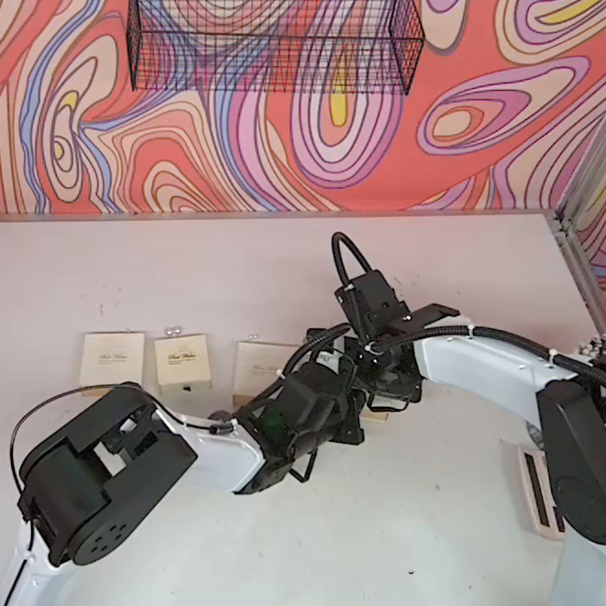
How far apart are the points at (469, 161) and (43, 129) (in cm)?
73.6
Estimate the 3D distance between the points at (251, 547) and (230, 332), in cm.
32.4
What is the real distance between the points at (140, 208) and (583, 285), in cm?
79.1
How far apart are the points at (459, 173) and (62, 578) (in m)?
0.959
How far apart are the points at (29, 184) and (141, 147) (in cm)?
22.2
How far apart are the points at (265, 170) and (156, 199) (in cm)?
20.9
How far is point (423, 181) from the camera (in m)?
1.210
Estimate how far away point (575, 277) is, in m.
1.168
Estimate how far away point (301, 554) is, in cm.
85.2
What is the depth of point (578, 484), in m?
0.518
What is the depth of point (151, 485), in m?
0.526
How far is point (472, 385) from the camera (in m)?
0.636
